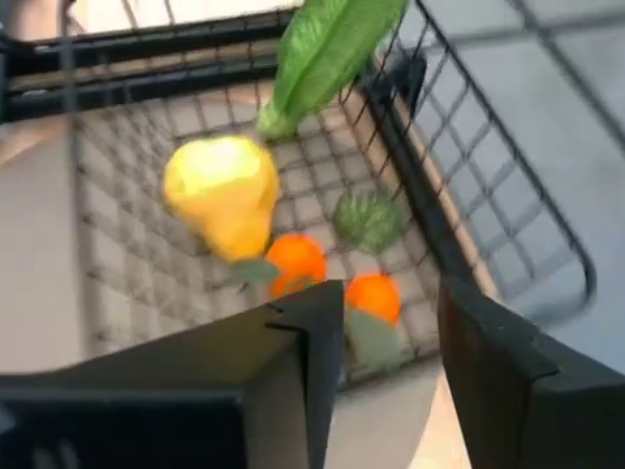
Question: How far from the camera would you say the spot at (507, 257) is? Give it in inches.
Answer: around 49 inches

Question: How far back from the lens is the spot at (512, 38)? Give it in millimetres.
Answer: around 1758 millimetres

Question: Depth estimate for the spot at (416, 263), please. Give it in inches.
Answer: around 13 inches

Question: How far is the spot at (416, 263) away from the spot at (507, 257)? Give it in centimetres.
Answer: around 105 centimetres

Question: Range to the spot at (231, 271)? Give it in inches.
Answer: around 13 inches

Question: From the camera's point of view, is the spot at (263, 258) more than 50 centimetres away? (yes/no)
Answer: no

